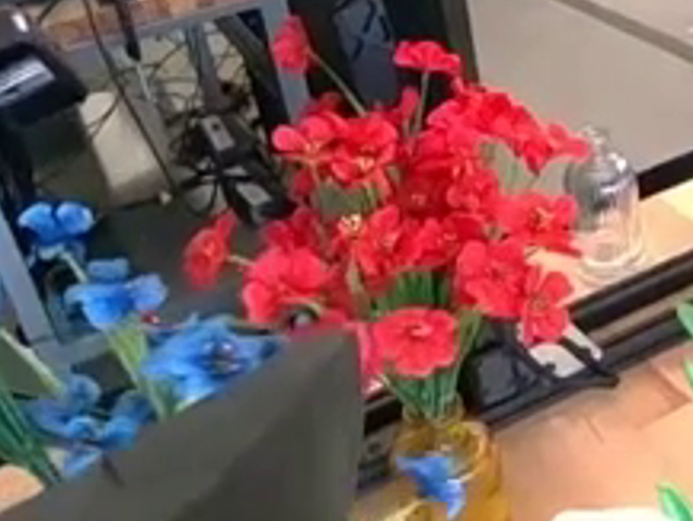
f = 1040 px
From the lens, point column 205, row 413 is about 0.09 m away.
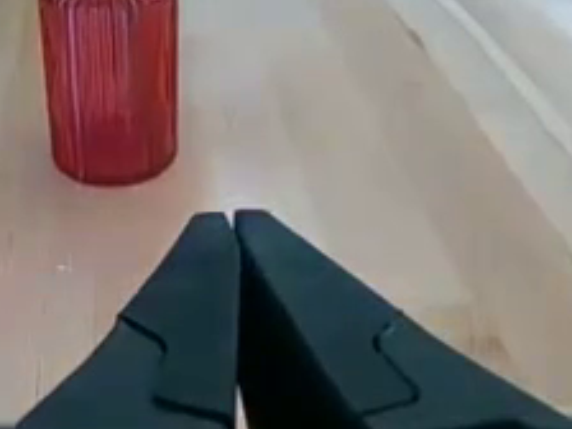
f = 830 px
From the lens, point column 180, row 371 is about 0.07 m away.
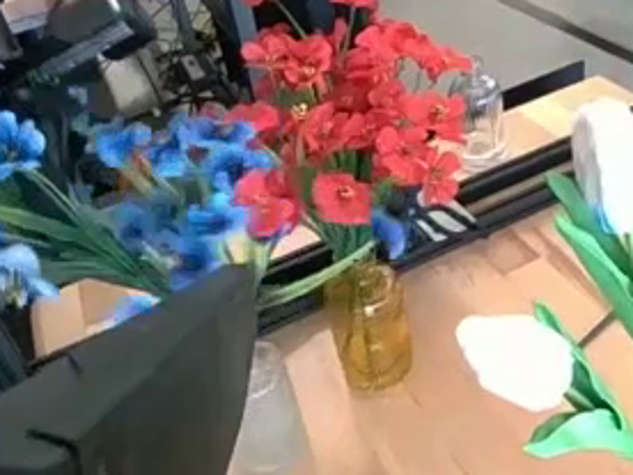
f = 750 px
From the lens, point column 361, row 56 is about 0.46 m away.
